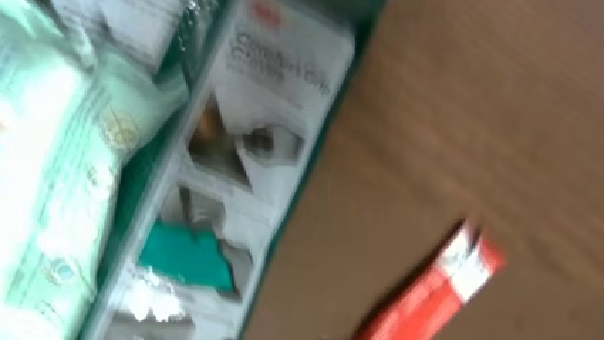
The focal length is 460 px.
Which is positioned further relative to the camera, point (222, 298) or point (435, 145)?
point (435, 145)

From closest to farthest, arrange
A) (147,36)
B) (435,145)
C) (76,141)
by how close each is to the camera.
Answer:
(76,141) < (147,36) < (435,145)

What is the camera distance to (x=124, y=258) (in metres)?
0.182

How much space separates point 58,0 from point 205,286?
0.131 m

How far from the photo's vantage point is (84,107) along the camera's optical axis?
159 mm

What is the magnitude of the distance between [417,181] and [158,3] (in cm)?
15.1

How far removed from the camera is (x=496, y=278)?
0.854ft

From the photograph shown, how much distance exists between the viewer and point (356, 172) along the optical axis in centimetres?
23.5

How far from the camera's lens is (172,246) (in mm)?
187

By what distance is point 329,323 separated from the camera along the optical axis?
226 mm

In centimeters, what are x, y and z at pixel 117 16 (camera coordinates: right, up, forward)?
(-7.6, 6.3, 19.0)

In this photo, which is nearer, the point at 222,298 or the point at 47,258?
the point at 47,258

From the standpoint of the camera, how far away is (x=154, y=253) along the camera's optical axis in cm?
18.5

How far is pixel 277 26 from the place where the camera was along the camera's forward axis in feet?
0.695

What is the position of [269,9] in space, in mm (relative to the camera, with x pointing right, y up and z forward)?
(-15, 72, 211)

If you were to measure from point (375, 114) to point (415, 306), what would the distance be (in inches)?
3.88

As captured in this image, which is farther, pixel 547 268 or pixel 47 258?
pixel 547 268

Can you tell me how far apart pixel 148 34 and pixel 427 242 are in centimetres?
17.0

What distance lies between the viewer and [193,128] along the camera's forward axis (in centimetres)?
19.3

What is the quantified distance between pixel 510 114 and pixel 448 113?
0.134 feet

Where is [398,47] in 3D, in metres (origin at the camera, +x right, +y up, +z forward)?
(0.049, 0.063, 0.247)

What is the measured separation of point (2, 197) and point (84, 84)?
0.158 ft

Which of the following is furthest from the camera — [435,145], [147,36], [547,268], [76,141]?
[547,268]
